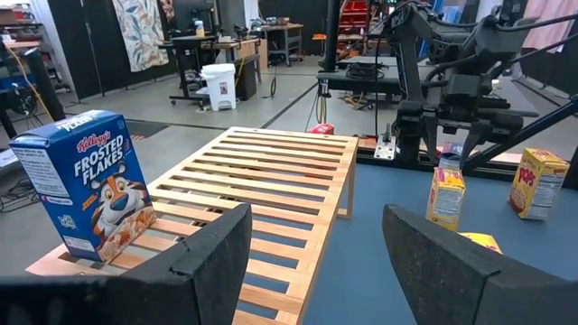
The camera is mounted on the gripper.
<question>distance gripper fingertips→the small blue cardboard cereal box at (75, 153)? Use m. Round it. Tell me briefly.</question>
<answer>Something like 0.22 metres.</answer>
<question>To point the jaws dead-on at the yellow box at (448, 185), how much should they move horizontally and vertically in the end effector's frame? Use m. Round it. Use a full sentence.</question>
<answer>It's 0.23 metres right and 0.13 metres down in the gripper's frame.</answer>
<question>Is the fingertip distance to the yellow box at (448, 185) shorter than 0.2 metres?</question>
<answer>No.</answer>
